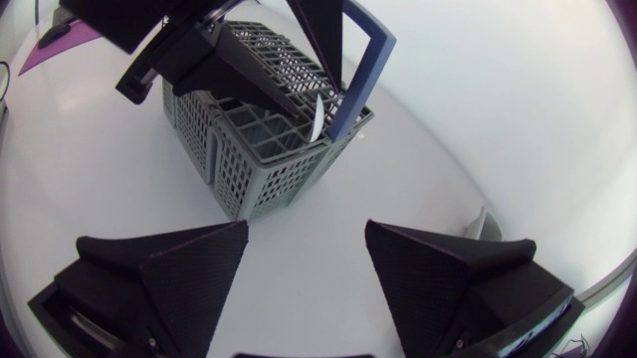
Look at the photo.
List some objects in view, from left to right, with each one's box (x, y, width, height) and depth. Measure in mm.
- gray plastic object: [163, 21, 210, 201], 138 mm
- gray plastic object: [327, 0, 69, 142], 119 mm
- gray plastic object: [465, 206, 38, 36], 363 mm

